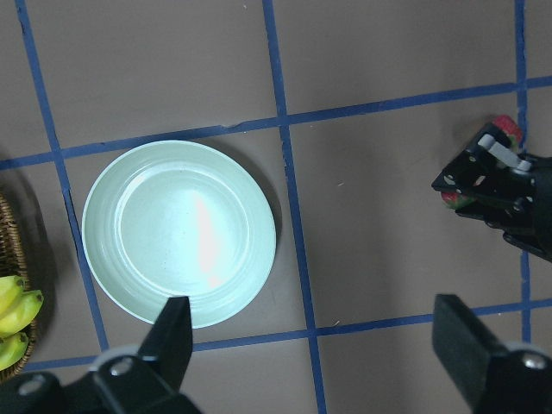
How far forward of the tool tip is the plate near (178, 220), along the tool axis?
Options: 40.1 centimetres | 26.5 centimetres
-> 26.5 centimetres
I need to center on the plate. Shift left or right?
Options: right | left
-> left
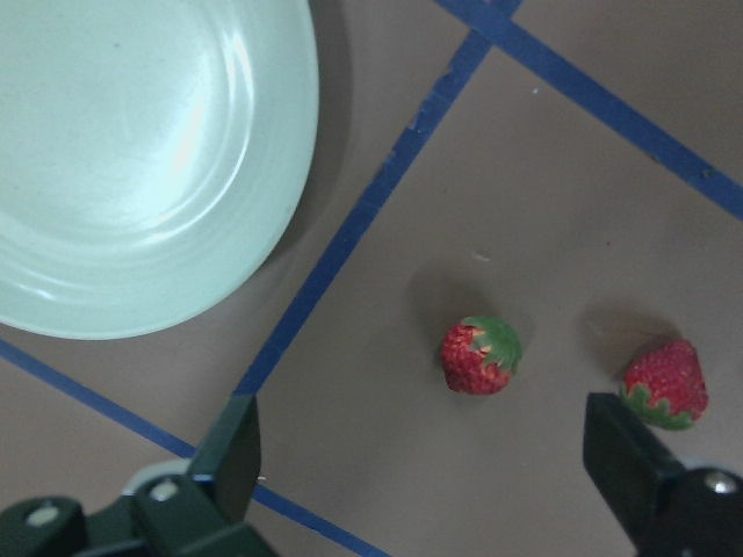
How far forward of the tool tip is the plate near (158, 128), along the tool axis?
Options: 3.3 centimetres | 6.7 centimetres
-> 6.7 centimetres
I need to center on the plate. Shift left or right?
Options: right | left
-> left
